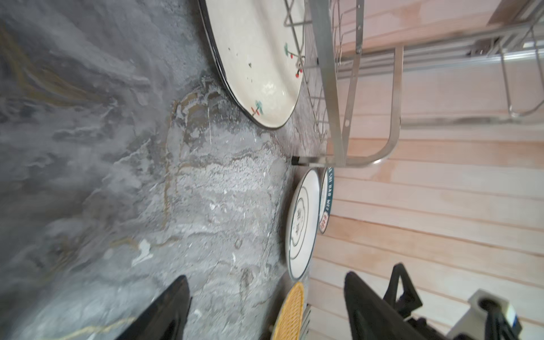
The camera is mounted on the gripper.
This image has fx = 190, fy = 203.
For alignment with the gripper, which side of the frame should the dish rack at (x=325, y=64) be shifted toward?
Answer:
Left
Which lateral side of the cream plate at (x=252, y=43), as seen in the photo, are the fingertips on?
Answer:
Right
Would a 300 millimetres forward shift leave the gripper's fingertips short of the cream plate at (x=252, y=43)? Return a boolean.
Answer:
False
